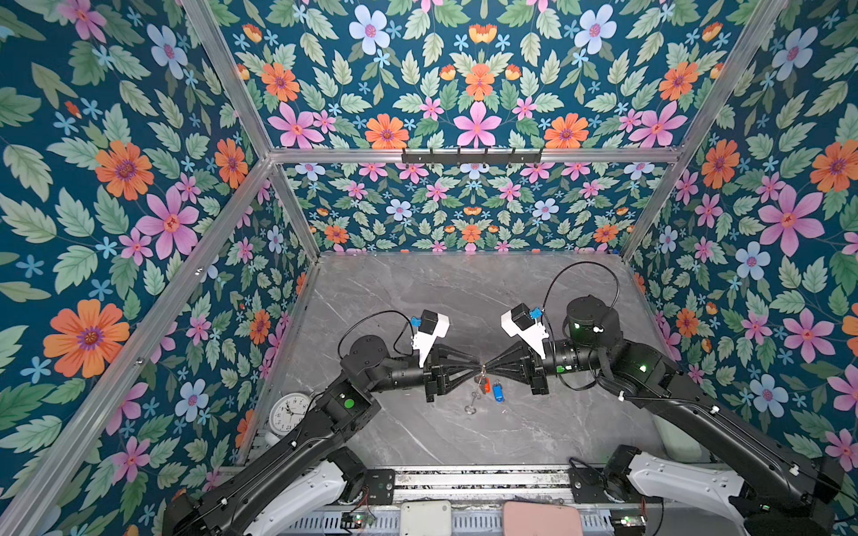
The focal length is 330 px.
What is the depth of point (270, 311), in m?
1.014
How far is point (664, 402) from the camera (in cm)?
45.2
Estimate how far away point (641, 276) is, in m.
1.197
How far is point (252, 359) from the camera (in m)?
0.919
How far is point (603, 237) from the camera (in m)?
1.224
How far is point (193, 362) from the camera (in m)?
0.717
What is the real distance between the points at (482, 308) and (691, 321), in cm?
61.0
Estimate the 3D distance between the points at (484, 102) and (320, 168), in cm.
52.1
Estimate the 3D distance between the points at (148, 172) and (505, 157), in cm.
80.5
